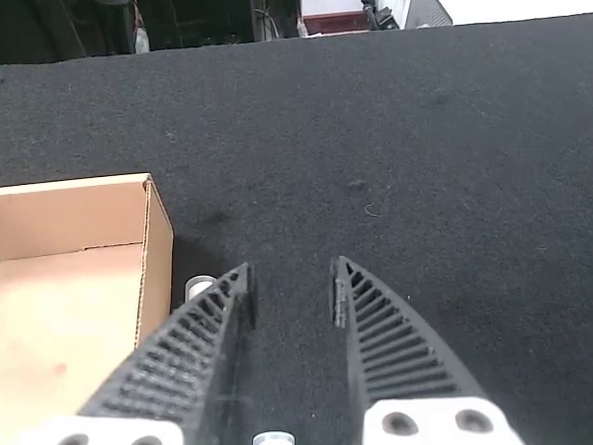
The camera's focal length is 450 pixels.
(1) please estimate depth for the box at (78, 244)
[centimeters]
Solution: About 25.7 centimeters.
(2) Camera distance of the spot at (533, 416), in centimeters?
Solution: Around 19.9 centimeters.
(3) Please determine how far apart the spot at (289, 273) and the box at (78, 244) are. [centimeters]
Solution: Roughly 12.1 centimeters in a straight line.
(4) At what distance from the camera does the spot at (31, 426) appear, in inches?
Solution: 8.0 inches.
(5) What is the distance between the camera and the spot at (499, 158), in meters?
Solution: Approximately 0.297 meters.
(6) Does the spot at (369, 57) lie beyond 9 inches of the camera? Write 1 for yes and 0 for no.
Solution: 1
